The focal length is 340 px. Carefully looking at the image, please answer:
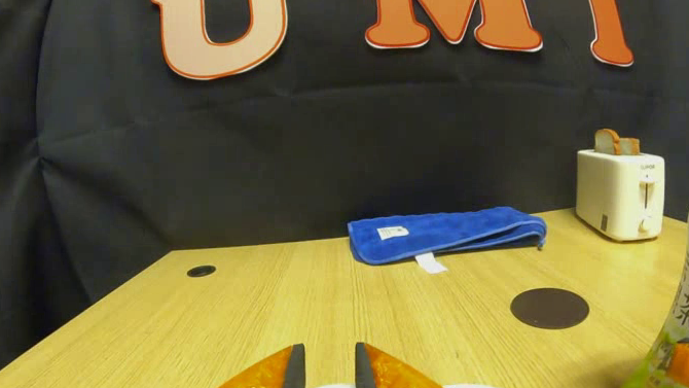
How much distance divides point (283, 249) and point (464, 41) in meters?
0.57

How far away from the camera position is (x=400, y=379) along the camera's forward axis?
10.9 cm

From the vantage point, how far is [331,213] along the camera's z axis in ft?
2.08

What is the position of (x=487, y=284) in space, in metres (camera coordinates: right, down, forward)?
(0.192, 0.133, 0.393)

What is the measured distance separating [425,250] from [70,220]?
72.9cm

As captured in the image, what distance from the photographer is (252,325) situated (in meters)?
0.35

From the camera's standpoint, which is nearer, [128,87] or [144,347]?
[144,347]

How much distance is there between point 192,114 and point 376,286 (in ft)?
1.57

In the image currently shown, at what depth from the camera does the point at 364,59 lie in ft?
1.80

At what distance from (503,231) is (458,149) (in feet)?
0.65

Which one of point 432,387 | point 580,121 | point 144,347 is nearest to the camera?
point 432,387

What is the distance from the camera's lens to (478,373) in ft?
0.75

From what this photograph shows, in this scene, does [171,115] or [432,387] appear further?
[171,115]

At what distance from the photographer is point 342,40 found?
541mm

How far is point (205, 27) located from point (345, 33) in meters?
0.27

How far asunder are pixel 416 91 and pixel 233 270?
48.6 centimetres

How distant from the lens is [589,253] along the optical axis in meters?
0.40

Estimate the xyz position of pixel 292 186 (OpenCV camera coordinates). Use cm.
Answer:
(-9.9, -1.6, 62.1)

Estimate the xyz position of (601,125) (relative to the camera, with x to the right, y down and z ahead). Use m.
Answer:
(0.507, -0.160, 0.490)

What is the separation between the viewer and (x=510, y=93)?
550 mm

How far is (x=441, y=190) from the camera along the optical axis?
24.09 inches

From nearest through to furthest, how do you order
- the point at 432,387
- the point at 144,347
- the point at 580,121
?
1. the point at 432,387
2. the point at 144,347
3. the point at 580,121

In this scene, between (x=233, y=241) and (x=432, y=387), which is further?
(x=233, y=241)
